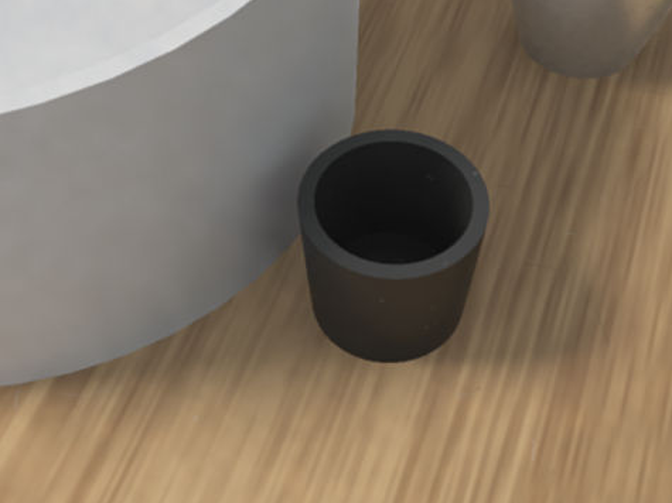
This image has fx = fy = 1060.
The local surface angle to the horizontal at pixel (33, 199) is 89 degrees.
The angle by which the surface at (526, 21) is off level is 74 degrees.
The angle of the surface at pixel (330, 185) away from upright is 3 degrees.
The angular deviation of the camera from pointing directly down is 37 degrees.
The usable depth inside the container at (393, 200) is 33mm.
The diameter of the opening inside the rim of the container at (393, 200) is 36mm.
